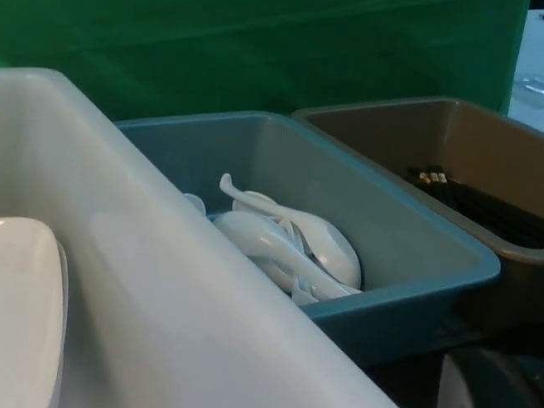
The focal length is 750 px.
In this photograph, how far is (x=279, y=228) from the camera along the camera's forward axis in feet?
1.939

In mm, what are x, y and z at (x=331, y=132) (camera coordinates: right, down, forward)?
(58, -71, 737)

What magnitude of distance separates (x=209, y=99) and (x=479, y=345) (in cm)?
30.7

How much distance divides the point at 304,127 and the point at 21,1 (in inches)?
10.55

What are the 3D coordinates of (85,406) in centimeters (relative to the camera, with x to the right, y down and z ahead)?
(-11.2, 12.2, 44.2)

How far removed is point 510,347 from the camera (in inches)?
21.91

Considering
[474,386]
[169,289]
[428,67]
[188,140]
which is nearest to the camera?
[474,386]

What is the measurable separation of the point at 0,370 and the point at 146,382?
0.085 meters

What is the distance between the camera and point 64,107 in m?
0.505

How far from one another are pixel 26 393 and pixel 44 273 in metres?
0.100

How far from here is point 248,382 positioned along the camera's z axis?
31.7 centimetres

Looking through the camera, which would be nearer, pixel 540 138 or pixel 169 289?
pixel 169 289

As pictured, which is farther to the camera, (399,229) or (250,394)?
(399,229)

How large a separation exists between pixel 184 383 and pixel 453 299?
0.205 m

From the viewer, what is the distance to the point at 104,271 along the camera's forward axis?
45.0cm

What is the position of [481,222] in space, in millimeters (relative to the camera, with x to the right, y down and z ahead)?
(197, 17, 725)

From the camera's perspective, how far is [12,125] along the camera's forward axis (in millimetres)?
544

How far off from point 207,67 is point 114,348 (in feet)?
0.981

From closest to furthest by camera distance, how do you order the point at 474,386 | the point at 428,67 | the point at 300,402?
the point at 474,386, the point at 300,402, the point at 428,67

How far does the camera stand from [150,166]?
0.428 metres

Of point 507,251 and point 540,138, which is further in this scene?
point 540,138

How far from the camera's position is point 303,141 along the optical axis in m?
0.658

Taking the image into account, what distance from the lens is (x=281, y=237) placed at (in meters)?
0.556
